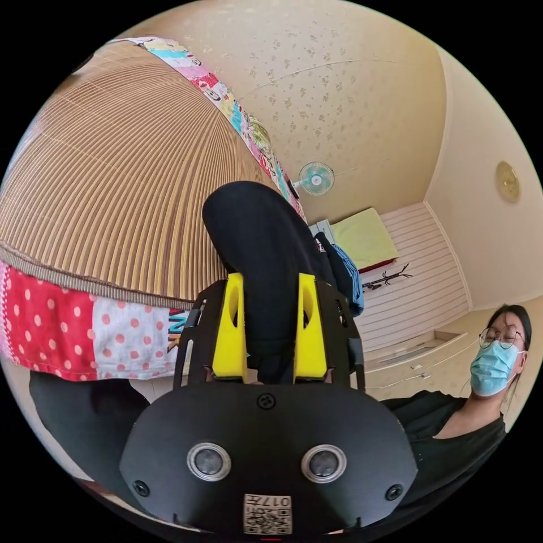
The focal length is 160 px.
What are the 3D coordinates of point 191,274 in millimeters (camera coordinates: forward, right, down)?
(211, -117, -4)

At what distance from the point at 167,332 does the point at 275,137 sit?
1.787 metres

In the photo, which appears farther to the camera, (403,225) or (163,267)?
(403,225)

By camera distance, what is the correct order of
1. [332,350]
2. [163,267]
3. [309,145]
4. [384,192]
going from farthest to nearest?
1. [384,192]
2. [309,145]
3. [163,267]
4. [332,350]

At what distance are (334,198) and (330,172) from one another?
662 mm

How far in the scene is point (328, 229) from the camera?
228.0 centimetres

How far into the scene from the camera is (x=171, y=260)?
0.185 metres

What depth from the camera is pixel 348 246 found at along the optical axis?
2199 mm

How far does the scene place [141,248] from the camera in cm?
14.9

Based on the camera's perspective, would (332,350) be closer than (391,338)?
Yes

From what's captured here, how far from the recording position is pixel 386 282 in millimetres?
2095

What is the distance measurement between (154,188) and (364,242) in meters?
2.492

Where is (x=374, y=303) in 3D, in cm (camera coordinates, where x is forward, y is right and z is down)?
(213.1, 152.8, 39.7)

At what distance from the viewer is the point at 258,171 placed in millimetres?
742

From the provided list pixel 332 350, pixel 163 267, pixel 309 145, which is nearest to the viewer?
pixel 332 350

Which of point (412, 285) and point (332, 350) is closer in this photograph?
point (332, 350)

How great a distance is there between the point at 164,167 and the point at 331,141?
71.87 inches

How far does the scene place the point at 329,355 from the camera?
0.221 ft

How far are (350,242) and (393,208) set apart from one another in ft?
3.913

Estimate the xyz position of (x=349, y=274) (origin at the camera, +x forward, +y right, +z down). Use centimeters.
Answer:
(69.2, 35.1, -1.2)

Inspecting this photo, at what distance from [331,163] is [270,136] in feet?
2.526

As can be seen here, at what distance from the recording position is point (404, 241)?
6.801 feet

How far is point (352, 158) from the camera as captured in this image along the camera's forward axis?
4.730ft
